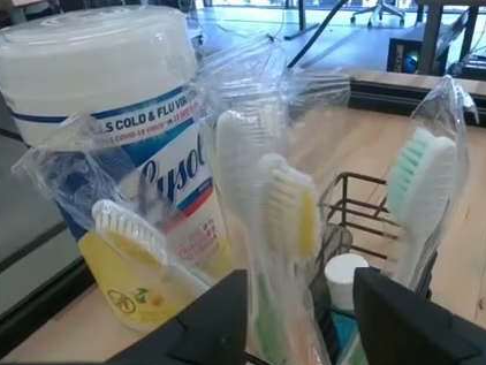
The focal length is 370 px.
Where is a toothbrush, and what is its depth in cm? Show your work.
Pixel: (423, 170)
Edges: (386, 196), (441, 218)
Size in the image = √((441 − 386)² + (218 − 196)²) = 59 px
Physical size ≈ 1.7 cm
Depth = focal length × physical size / size in the image = 370 × 1.7 / 59 = 10.7 cm
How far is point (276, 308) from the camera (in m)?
0.13
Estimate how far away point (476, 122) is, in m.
0.52
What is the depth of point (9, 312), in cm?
29.7
